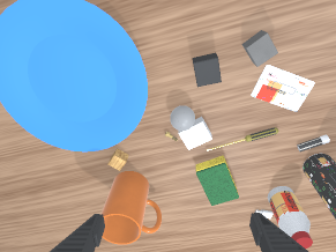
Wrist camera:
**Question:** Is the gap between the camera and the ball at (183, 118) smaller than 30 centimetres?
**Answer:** No

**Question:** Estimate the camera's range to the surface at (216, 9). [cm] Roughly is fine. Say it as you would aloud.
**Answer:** Thirty-seven centimetres

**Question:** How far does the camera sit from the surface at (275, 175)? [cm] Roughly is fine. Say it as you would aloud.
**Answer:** Forty-nine centimetres

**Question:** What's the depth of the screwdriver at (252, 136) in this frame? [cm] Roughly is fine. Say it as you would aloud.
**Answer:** Forty-four centimetres

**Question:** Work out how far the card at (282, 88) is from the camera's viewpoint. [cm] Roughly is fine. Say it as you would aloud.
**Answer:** Forty-one centimetres

